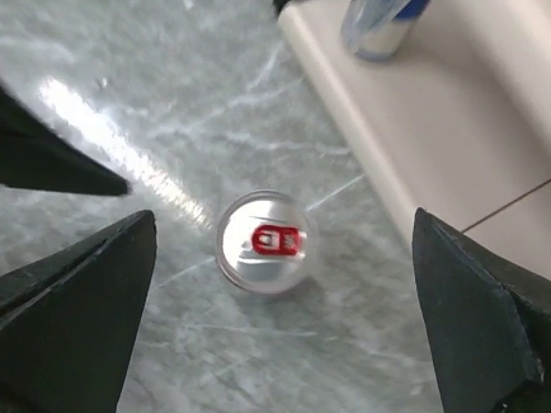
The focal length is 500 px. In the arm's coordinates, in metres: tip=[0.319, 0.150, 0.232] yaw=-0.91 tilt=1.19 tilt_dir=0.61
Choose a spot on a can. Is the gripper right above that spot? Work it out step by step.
Can: pixel (282, 228)
Where the gripper would land: (267, 261)
Offset right in the image ~ 0.007 m
Offset up in the image ~ 0.017 m
Image right, in the arm's axes = (cos(yaw), sin(yaw)) = (cos(-0.91), sin(-0.91)) = (0.614, -0.790)
Image up, in the arm's axes = (-sin(yaw), cos(yaw)) = (0.790, 0.614)
Move = offset right * image right + offset up * image up = 0.007 * (0.614, -0.790) + 0.017 * (0.790, 0.614) = (0.018, 0.005) m
New position = tip + move = (0.319, 0.150) + (0.018, 0.005) = (0.337, 0.155) m
Distance to move = sqrt(0.018**2 + 0.005**2) = 0.019 m
Lined up (within 0.02 m)? 0.019 < 0.02, so yes
